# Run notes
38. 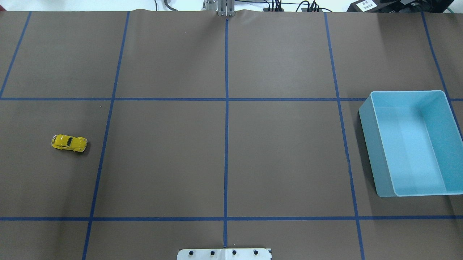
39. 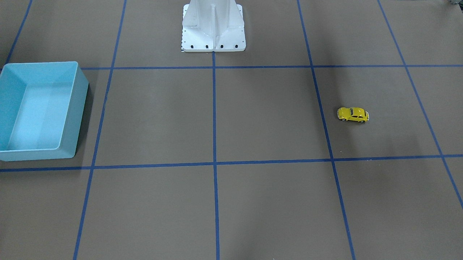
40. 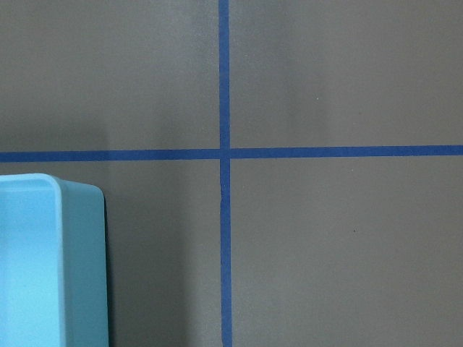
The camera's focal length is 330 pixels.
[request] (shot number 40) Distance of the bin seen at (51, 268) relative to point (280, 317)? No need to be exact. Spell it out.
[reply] Twenty-three centimetres
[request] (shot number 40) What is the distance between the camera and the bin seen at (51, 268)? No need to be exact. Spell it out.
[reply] Thirty-two centimetres
